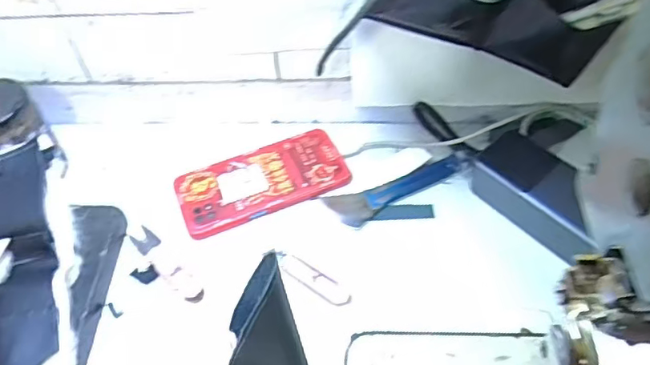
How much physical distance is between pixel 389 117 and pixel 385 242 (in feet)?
0.525

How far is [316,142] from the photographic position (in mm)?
543

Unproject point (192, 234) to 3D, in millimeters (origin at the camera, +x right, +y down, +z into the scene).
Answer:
(-120, 48, 490)

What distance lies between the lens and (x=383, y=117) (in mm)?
581

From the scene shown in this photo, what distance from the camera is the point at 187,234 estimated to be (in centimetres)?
49.4

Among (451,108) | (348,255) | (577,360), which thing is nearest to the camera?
(577,360)

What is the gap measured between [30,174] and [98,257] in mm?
90

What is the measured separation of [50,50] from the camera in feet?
1.803

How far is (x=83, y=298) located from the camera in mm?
433

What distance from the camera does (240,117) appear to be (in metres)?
0.595

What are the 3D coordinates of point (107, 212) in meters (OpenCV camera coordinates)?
(-0.193, 0.027, 0.482)

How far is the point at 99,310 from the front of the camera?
44.7cm

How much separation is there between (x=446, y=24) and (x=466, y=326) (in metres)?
0.252

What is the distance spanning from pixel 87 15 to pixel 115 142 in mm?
134

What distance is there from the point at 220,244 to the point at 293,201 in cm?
7.7

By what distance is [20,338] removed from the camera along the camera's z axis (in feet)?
1.287

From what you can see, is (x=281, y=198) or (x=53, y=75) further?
(x=53, y=75)

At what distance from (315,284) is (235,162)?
0.144 m

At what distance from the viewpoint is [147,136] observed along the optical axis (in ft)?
1.931

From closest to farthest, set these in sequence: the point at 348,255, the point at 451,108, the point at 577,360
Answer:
the point at 577,360 < the point at 348,255 < the point at 451,108

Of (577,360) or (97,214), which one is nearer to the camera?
(577,360)

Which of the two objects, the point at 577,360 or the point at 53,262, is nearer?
the point at 577,360

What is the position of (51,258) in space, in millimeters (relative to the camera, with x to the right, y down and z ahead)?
(-219, 61, 434)
